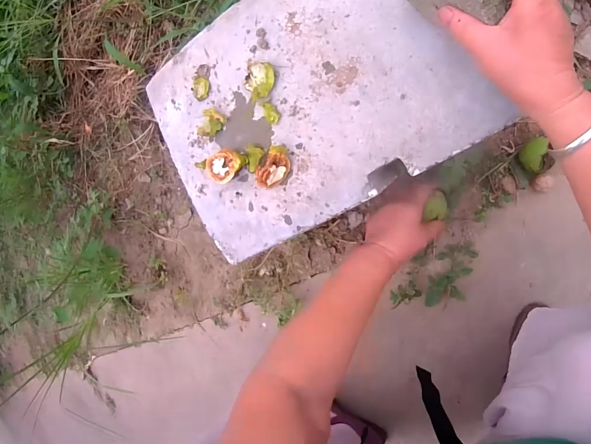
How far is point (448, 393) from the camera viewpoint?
560 mm

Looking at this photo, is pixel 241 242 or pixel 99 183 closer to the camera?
pixel 241 242

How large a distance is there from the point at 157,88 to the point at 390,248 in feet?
1.126

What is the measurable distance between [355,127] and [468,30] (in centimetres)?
14.3

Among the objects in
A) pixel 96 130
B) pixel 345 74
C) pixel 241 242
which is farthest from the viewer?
pixel 96 130

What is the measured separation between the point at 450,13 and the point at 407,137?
0.406 ft

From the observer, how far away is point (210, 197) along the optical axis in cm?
40.7

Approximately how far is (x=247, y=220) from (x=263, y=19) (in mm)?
214

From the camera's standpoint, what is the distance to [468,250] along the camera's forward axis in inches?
19.52

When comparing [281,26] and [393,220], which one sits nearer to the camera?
[281,26]

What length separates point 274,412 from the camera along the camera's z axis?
0.821ft

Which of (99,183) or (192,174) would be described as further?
(99,183)

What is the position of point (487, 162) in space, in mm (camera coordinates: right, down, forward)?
(277, -84, 466)

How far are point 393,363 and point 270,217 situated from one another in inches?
14.89

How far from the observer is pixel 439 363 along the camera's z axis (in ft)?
1.814

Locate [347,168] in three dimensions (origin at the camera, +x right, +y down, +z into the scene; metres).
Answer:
(0.048, -0.050, 0.336)

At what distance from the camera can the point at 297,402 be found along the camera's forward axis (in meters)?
0.271

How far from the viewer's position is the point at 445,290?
1.658 feet

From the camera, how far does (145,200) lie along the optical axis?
2.349 feet

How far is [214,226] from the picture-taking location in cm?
41.8

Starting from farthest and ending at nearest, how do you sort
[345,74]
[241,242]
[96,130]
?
[96,130] → [241,242] → [345,74]

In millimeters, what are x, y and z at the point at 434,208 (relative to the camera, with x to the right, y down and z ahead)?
(173, -16, 429)

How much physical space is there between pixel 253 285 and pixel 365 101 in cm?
44.2
